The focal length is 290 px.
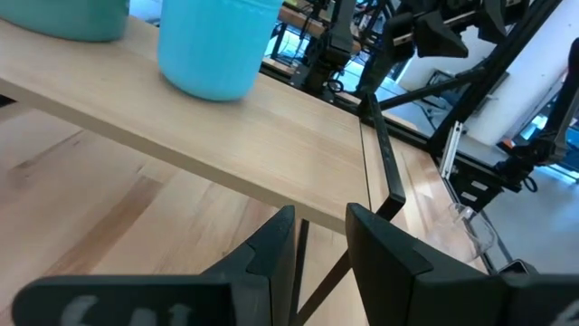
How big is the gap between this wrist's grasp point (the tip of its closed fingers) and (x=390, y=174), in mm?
106

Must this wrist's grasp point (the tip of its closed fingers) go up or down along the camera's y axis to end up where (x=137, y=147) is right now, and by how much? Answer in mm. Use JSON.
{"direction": "up", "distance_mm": 31}

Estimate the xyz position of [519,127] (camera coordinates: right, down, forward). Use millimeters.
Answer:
(3129, -540, 3990)

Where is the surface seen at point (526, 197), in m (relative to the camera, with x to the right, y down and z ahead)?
(2.392, 0.319, 2.956)

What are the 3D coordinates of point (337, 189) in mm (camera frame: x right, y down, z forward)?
(34, 17, 216)

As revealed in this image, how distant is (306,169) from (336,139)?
7.8cm

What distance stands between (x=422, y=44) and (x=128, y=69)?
1.193ft

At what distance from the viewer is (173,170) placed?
0.378m

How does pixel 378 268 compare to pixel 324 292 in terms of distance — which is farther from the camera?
pixel 324 292

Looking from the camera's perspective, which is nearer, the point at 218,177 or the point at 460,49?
the point at 218,177

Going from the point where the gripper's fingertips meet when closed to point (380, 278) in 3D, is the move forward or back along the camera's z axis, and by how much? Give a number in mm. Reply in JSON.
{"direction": "back", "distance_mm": 35}

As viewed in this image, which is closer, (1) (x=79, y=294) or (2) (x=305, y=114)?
(1) (x=79, y=294)

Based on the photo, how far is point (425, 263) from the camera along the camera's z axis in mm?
63

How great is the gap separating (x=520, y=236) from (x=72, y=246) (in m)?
2.792

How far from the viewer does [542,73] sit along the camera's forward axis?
12.050ft

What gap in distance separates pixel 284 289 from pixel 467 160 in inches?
35.99

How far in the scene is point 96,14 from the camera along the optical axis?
234mm

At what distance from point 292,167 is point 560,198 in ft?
14.592

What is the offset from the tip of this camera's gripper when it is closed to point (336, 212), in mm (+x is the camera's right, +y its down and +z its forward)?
(20, 11, 85)

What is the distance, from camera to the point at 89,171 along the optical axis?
0.327 m

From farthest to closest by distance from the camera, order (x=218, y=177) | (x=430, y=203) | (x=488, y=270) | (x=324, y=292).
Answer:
(x=430, y=203) > (x=488, y=270) > (x=324, y=292) > (x=218, y=177)

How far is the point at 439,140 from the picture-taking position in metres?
0.793

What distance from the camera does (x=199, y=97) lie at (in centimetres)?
24.4

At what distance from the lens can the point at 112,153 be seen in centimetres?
36.1

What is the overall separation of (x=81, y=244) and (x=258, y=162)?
190 mm

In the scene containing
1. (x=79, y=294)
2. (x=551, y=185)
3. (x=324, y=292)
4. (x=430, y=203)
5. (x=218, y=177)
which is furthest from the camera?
(x=551, y=185)

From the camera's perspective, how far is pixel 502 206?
256.0cm
